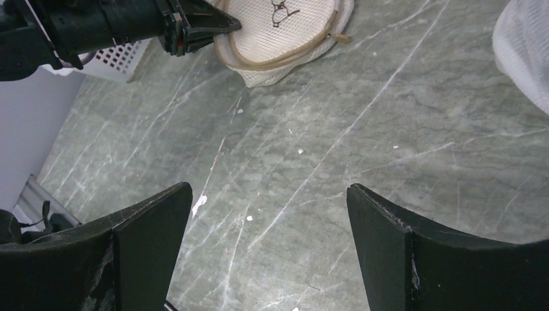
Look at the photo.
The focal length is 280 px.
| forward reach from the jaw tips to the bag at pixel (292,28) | 9.8 in |
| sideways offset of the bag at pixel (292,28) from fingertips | right: 0.8 in |
